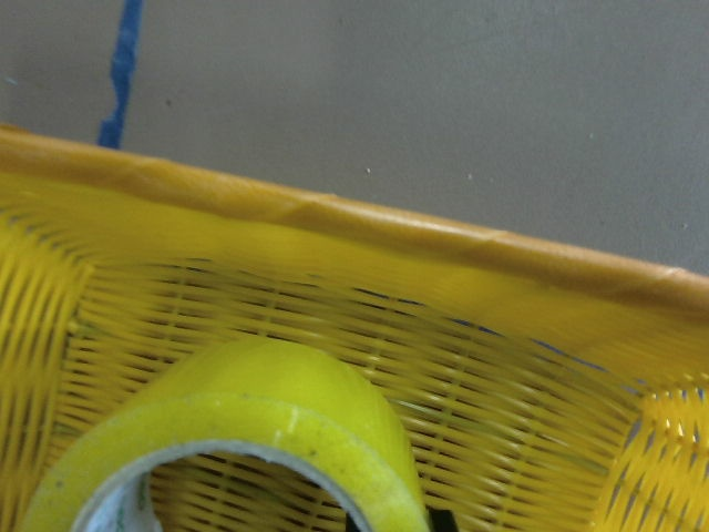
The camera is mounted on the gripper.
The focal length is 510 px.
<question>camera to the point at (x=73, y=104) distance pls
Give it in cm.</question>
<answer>20.8 centimeters</answer>
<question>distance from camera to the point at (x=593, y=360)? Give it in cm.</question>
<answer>17.9 centimeters</answer>
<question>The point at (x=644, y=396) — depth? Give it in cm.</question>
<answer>18.1 centimeters</answer>
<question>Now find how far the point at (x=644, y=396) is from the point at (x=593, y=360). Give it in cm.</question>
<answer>2.3 centimeters</answer>
